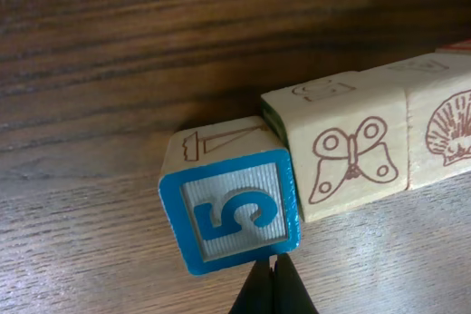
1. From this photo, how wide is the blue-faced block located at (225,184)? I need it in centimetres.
3.0
